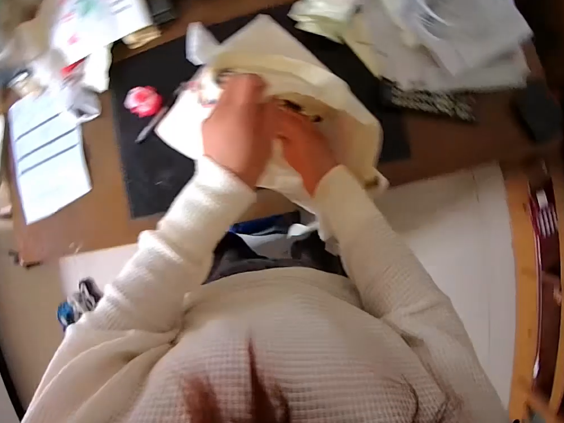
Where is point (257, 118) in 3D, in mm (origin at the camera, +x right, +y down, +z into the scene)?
(-21, -85, 309)

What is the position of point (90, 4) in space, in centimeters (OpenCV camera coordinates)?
(-35.2, -39.9, 50.1)

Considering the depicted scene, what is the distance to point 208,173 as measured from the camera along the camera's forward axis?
0.324 m

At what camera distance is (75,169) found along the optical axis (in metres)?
0.596

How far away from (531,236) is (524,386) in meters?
0.645

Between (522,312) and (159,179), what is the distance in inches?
56.16

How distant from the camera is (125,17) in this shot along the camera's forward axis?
513 millimetres

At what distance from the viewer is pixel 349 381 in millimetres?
223

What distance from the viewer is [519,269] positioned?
1.141 metres

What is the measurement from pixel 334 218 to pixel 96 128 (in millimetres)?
482

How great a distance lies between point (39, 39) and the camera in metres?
0.533

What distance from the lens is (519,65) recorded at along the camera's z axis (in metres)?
0.482

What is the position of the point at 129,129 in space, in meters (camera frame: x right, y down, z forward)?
(-0.276, -0.151, 0.579)

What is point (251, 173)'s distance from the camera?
0.321 m

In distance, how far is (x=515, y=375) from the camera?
110.3cm
